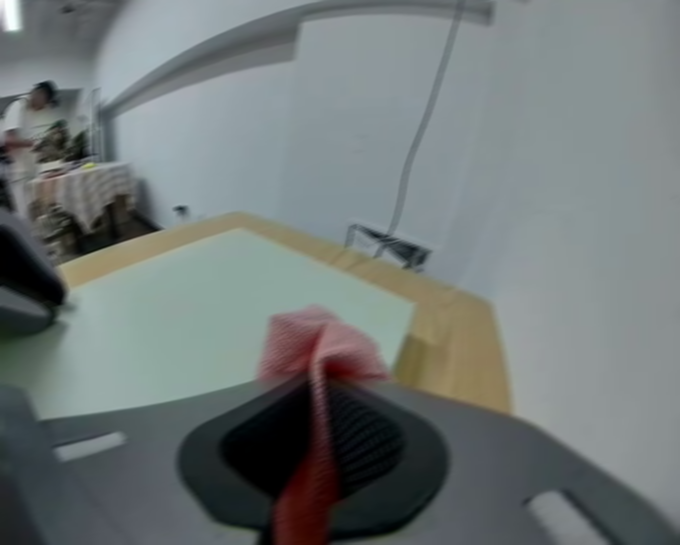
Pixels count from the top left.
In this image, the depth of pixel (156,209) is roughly 165 cm.
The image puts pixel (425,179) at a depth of 60 cm.
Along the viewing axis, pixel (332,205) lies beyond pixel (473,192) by 26 cm.
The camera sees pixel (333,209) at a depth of 79 cm.
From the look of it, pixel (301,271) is 21 cm from the camera.
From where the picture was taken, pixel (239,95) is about 85 cm away.
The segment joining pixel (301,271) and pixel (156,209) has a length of 234 cm.
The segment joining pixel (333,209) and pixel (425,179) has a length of 34 cm.
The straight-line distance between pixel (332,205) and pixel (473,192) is 47 cm.
